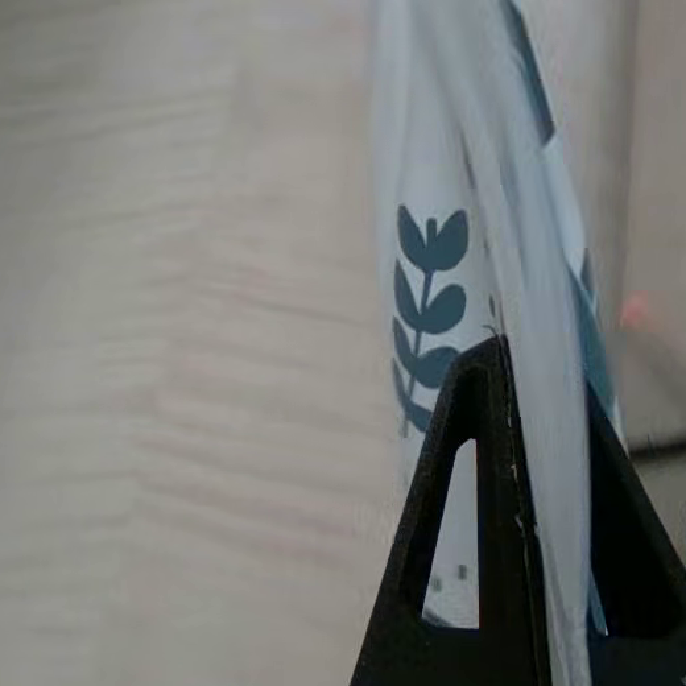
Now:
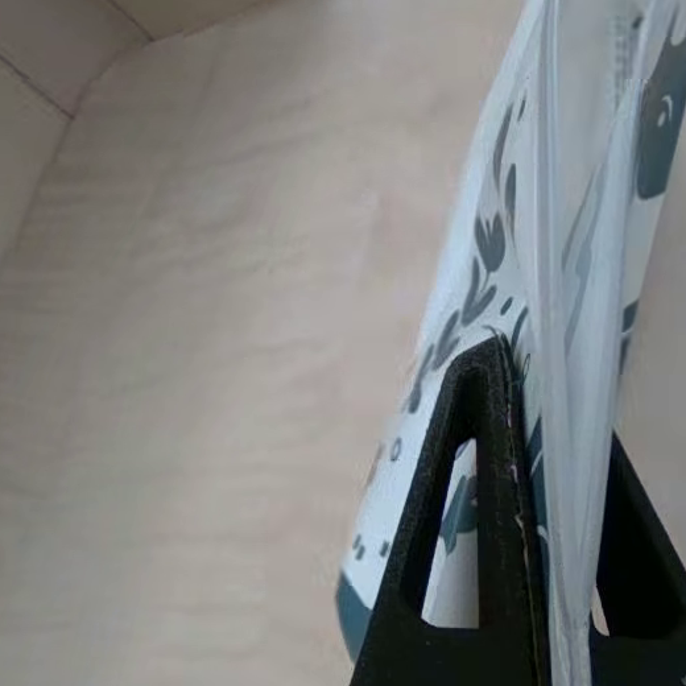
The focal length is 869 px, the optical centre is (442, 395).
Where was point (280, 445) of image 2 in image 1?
[143, 314]
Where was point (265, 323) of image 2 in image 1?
[114, 189]
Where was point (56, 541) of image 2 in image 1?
out of view
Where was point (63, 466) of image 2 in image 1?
out of view
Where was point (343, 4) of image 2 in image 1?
out of view
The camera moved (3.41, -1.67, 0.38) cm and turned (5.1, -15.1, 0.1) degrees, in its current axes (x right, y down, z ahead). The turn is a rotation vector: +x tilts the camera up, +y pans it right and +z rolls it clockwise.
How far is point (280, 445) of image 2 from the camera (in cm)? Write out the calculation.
Same point in image 1: (143, 314)
Lens distortion: small
With the camera's turn undone = (143, 314) rotated by (-5.1, 15.1, -0.1) degrees = (384, 395)
Shift in x = 384 - 280 = 104 px
Pixels from centre = 384 - 442 = -58 px
Depth = (focal length * move right - pixels from centre * move ahead) / shift = (869 * 3.41 - (-58) * 0.38) / 104 = (2963.29 - (-22.04)) / 104 = 2985.33 / 104 = 28.7 cm
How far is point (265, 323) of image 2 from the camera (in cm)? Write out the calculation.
Same point in image 1: (114, 189)
Lens distortion: small
With the camera's turn undone = (114, 189) rotated by (-5.1, 15.1, -0.1) degrees = (360, 280)
Shift in x = 360 - 265 = 95 px
Pixels from centre = 360 - 442 = -82 px
Depth = (focal length * move right - pixels from centre * move ahead) / shift = (869 * 3.41 - (-82) * 0.38) / 95 = (2963.29 - (-31.16)) / 95 = 2994.45 / 95 = 31.5 cm
